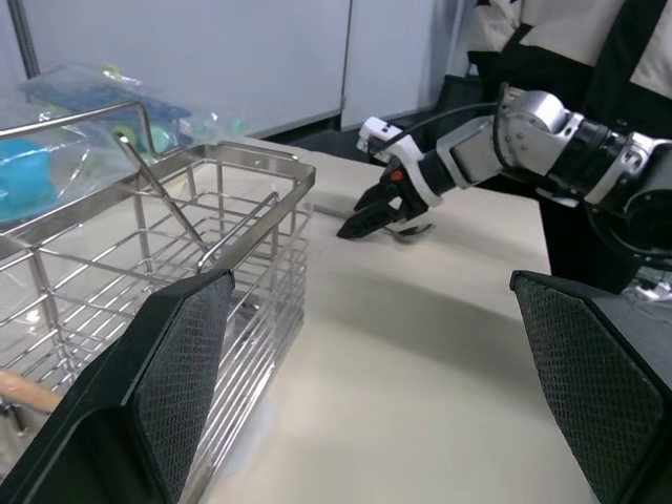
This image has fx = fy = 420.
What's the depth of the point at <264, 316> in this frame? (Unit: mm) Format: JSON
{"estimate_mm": 251}
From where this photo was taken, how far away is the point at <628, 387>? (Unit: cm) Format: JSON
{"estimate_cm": 6.2}
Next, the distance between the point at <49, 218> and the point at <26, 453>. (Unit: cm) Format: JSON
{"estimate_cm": 15.7}
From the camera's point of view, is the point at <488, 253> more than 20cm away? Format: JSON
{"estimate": true}
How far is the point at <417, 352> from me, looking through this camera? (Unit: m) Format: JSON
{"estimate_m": 0.333}
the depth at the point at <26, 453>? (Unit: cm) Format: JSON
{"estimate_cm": 5.2}
